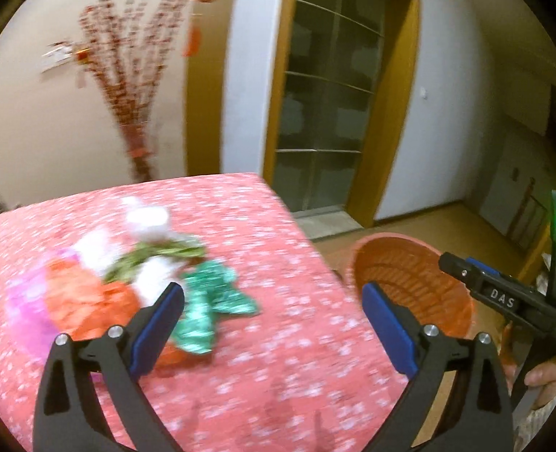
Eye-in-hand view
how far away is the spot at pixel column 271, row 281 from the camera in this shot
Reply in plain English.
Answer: The spot at pixel column 271, row 281 sits 27.5 centimeters from the camera.
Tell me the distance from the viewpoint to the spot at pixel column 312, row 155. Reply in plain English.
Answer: The camera is separated from the spot at pixel column 312, row 155 by 148.5 centimeters.
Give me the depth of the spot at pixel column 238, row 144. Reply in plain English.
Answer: The photo places the spot at pixel column 238, row 144 at a depth of 93.4 centimeters.
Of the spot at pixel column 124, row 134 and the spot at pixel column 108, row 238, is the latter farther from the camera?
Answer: no
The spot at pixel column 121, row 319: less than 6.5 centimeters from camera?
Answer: no
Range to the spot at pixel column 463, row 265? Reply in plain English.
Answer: The range from the camera to the spot at pixel column 463, row 265 is 14.1 centimeters.
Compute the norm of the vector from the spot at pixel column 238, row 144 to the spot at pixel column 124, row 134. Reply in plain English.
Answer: Going straight from the spot at pixel column 238, row 144 to the spot at pixel column 124, row 134 covers 56.1 centimeters.
